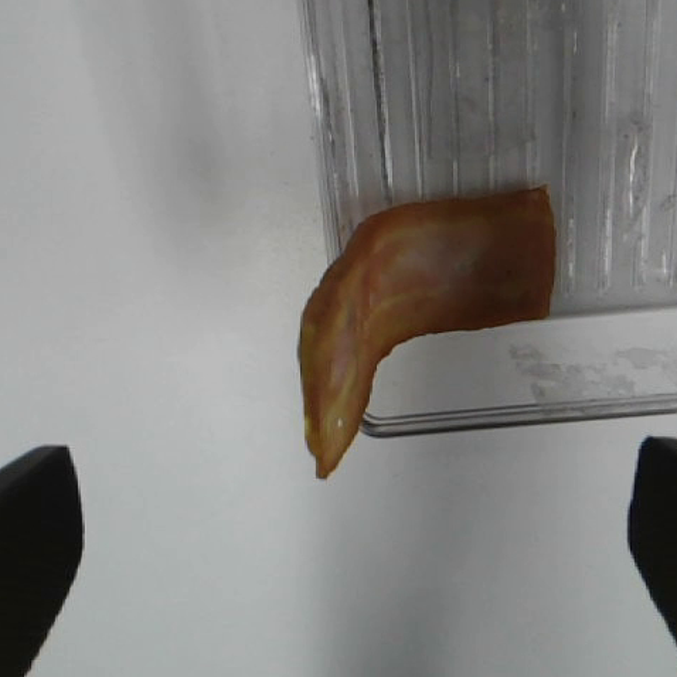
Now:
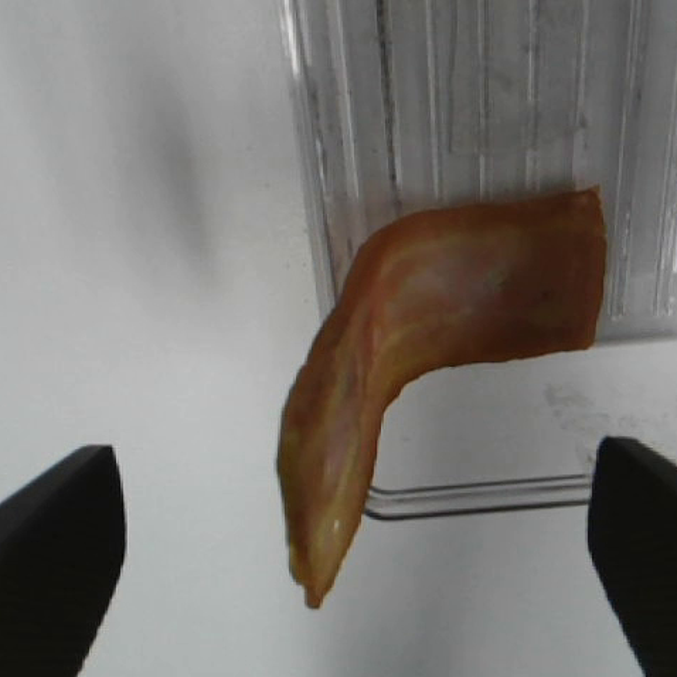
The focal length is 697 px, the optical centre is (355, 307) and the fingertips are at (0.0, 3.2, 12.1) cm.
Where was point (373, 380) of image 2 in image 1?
[368, 330]
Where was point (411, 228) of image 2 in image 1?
[399, 215]
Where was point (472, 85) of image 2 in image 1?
[445, 106]
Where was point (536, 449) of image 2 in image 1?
[500, 388]
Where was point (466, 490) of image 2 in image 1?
[443, 416]
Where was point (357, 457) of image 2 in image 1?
[356, 380]
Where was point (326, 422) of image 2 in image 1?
[334, 335]
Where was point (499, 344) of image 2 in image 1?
[472, 314]
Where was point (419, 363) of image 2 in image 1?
[407, 328]
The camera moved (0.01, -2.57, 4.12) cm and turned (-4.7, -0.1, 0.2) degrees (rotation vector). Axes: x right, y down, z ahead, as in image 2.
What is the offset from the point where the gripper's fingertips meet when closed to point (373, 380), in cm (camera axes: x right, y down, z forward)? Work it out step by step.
Match in image 1: (368, 330)
Lens distortion: small
Without the rotation = (368, 330) rotated by (4.7, 0.1, -0.2) degrees = (369, 273)
Disparity in y = 273 - 380 = -107 px
Pixels from centre = 273 - 307 = -34 px
Depth = (focal length * move down - pixels from centre * move ahead) / disparity = (697 * (-2.57) - (-34) * 4.12) / (-107) = (-1791.29 - (-140.08)) / (-107) = -1651.21 / (-107) = 15.4 cm
Right of the camera = (x - centre x) * depth / focal length = (373 - 355) * 15.4 / 697 = 0.4 cm
Down from the camera = (y - centre y) * depth / focal length = (380 - 307) * 15.4 / 697 = 1.6 cm
From the fingertips = (right, down, depth) - fingertips = (0.4, 1.6, 15.4) - (0.0, 3.2, 12.1) = (0.4, -1.6, 3.3) cm
If I closed now, would that point be between the fingertips? no
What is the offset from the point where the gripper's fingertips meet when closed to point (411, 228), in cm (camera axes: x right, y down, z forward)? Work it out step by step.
Match in image 1: (399, 215)
Lens distortion: small
Without the rotation = (399, 215) rotated by (4.7, 0.1, -0.2) degrees = (400, 156)
Disparity in y = 156 - 228 = -72 px
Pixels from centre = 156 - 307 = -151 px
Depth = (focal length * move down - pixels from centre * move ahead) / disparity = (697 * (-2.57) - (-151) * 4.12) / (-72) = (-1791.29 - (-622.12)) / (-72) = -1169.17 / (-72) = 16.2 cm
Right of the camera = (x - centre x) * depth / focal length = (411 - 355) * 16.2 / 697 = 1.3 cm
Down from the camera = (y - centre y) * depth / focal length = (228 - 307) * 16.2 / 697 = -1.8 cm
From the fingertips = (right, down, depth) - fingertips = (1.3, -1.8, 16.2) - (0.0, 3.2, 12.1) = (1.3, -5.0, 4.1) cm
If I closed now, would that point be between the fingertips? no
